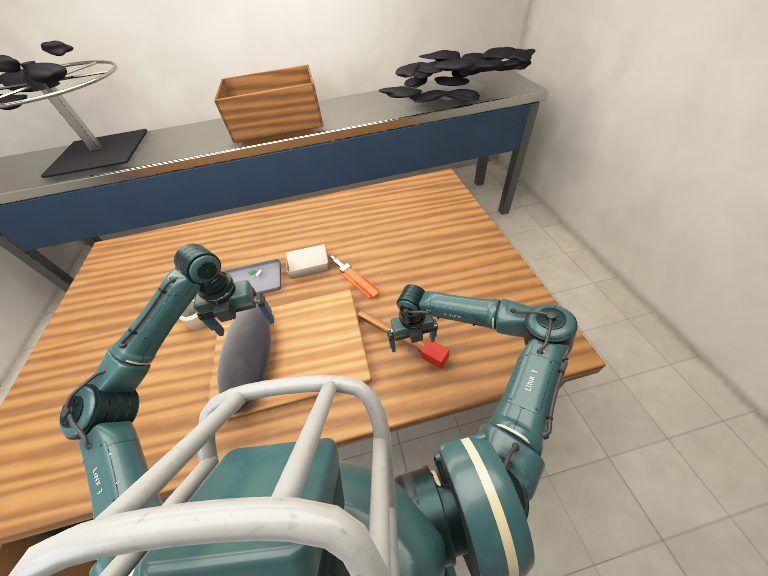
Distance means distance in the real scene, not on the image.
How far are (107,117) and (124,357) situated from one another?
2510mm

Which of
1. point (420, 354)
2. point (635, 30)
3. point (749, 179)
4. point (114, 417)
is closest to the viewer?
point (114, 417)

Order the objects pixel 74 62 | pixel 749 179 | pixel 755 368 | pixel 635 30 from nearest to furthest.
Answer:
pixel 749 179 → pixel 755 368 → pixel 635 30 → pixel 74 62

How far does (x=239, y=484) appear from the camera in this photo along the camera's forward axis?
23.2cm

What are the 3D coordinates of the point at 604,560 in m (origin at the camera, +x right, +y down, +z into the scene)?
(0.844, 1.043, 1.163)

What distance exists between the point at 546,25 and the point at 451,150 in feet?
3.79

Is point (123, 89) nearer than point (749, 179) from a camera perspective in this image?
No

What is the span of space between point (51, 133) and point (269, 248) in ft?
6.85

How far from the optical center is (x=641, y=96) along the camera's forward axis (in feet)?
5.31

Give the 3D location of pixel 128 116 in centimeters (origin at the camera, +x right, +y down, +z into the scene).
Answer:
(-178.2, -119.6, 212.1)

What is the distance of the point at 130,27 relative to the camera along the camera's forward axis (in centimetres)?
181.3

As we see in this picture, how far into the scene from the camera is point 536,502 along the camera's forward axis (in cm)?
129.3

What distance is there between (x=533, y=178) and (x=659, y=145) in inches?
41.97

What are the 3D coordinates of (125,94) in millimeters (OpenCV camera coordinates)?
(-1727, -1293, 2031)

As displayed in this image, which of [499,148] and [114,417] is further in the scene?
[499,148]

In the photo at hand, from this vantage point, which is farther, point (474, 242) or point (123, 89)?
point (123, 89)

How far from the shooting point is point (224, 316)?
63.2 cm

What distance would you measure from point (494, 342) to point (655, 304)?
59.27 inches

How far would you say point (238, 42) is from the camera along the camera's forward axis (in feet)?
6.48

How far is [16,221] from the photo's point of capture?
5.509 ft

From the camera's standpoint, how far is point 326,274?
125.5 cm

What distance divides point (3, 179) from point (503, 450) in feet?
8.85

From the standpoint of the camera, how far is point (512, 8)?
7.196 feet
